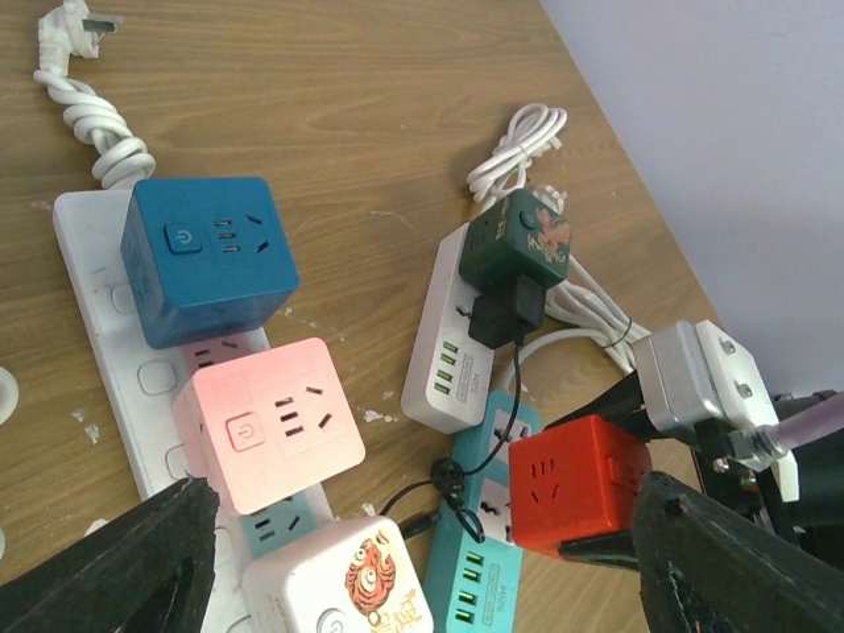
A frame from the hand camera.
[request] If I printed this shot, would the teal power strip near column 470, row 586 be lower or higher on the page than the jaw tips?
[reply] lower
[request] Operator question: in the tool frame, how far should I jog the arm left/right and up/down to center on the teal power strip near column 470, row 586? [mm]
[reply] right: 28 millimeters, then down: 195 millimeters
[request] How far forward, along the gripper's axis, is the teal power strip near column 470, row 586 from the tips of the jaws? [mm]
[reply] roughly 133 millimeters
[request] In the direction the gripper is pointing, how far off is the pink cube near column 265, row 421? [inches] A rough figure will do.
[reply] roughly 4 inches
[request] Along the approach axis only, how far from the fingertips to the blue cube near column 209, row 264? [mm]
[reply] roughly 136 millimeters
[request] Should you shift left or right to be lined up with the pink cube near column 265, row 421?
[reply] left
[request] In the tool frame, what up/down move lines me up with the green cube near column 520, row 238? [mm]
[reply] down: 25 millimeters
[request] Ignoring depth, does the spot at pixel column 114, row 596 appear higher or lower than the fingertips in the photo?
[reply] lower
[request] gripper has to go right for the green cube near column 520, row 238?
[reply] yes
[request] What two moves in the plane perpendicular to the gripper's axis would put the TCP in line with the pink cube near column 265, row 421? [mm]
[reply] left: 63 millimeters, then down: 53 millimeters
